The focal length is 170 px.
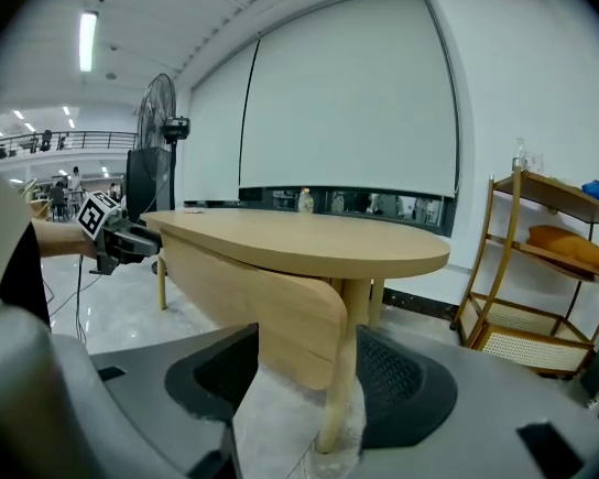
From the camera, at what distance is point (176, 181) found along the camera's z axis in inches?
95.23

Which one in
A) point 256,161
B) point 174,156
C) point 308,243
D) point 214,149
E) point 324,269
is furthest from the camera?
point 214,149

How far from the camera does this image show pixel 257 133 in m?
1.378

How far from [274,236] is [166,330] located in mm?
716

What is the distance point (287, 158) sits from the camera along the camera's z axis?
48.58 inches

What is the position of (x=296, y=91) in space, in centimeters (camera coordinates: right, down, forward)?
(-3.3, -119.0, 110.0)

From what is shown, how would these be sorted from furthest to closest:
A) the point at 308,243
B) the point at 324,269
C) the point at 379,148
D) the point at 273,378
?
the point at 379,148
the point at 273,378
the point at 308,243
the point at 324,269

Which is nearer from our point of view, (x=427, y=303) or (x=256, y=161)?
(x=427, y=303)

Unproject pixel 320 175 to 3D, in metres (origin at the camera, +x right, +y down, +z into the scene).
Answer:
(0.146, -0.443, 1.109)

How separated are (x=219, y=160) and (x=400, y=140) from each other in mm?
1818

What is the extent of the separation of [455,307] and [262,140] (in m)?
1.794

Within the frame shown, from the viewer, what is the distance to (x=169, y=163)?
55.33 inches

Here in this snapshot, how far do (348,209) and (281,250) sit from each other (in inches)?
44.80

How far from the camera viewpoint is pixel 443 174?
69.9 centimetres

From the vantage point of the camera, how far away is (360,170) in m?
0.955

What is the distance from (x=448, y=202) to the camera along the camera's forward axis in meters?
0.754

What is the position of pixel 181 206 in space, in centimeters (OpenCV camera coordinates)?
(-204.3, -58.3, 254.0)

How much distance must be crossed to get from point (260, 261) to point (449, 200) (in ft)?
3.644

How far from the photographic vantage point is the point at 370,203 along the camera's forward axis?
107.1cm

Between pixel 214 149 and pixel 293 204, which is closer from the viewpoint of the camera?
pixel 293 204

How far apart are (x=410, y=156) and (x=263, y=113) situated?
1274 mm

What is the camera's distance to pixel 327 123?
1.019m
